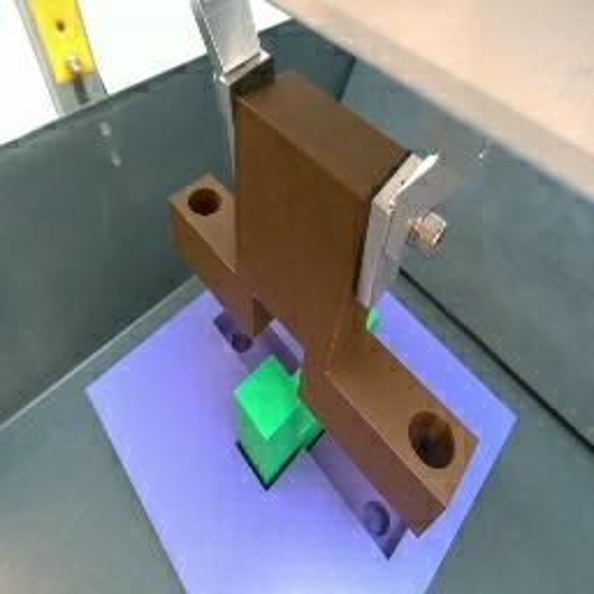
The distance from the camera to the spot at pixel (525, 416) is 33.5 cm.
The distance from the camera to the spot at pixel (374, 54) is 7.8 cm.
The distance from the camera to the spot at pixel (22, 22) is 28.7 cm.
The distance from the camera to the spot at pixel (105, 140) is 29.2 cm.
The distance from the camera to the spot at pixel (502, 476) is 30.6 cm.
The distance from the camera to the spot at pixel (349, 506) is 25.4 cm.
